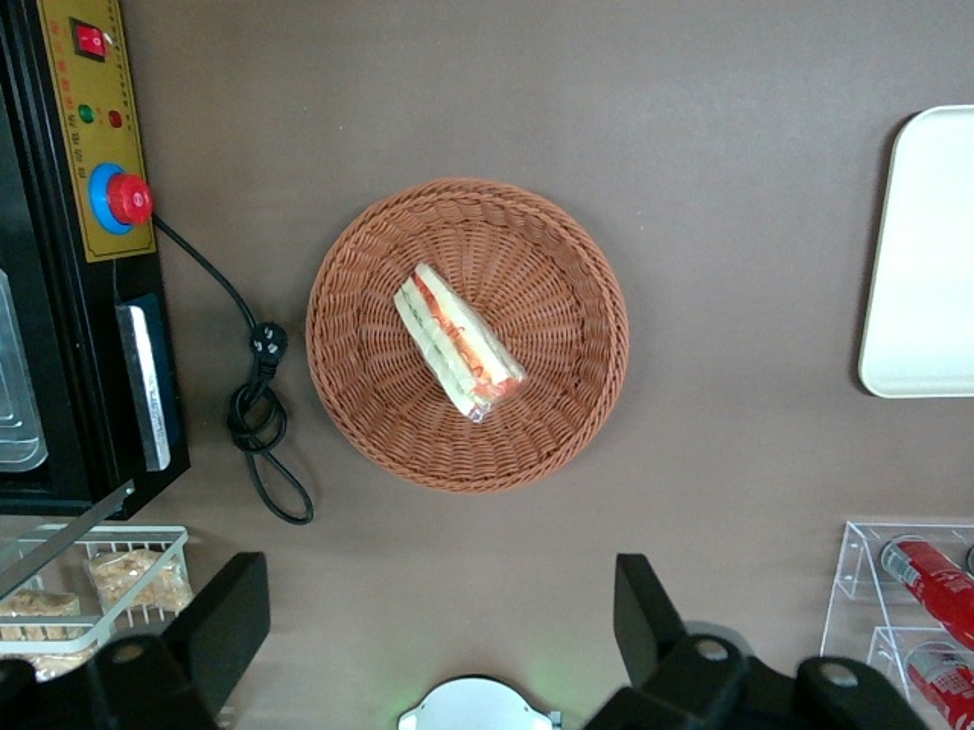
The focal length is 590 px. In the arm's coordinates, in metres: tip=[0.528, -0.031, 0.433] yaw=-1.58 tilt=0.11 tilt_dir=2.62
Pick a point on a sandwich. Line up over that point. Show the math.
Sandwich: pixel (457, 342)
Where the gripper would land: (499, 313)
Gap right in the picture ≈ -0.033 m
Gap up in the picture ≈ -0.011 m
Picture right, in the arm's axes = (cos(yaw), sin(yaw)) = (cos(-1.58), sin(-1.58)) = (-0.009, -1.000)
Picture up, in the arm's axes = (-sin(yaw), cos(yaw)) = (1.000, -0.009)
Move = gap right × picture right + gap up × picture up = -0.033 × (-0.009, -1.000) + (-0.011) × (1.000, -0.009) = (-0.011, 0.033) m
New position = tip + move = (0.528, -0.031) + (-0.011, 0.033) = (0.517, 0.002) m
Distance to move = √((-0.011)² + 0.033²) = 0.035 m
Already lined up (within 0.02 m)? 0.035 ≥ 0.02, so no
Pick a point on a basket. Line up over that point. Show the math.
Basket: pixel (577, 390)
Where the gripper would land: (499, 313)
Gap right in the picture ≈ 0.076 m
Gap up in the picture ≈ -0.074 m
Picture right, in the arm's axes = (cos(yaw), sin(yaw)) = (cos(-1.58), sin(-1.58)) = (-0.009, -1.000)
Picture up, in the arm's axes = (-sin(yaw), cos(yaw)) = (1.000, -0.009)
Move = gap right × picture right + gap up × picture up = 0.076 × (-0.009, -1.000) + (-0.074) × (1.000, -0.009) = (-0.075, -0.075) m
New position = tip + move = (0.528, -0.031) + (-0.075, -0.075) = (0.453, -0.106) m
Distance to move = √((-0.075)² + (-0.075)²) = 0.106 m
Already lined up (within 0.02 m)? 0.106 ≥ 0.02, so no
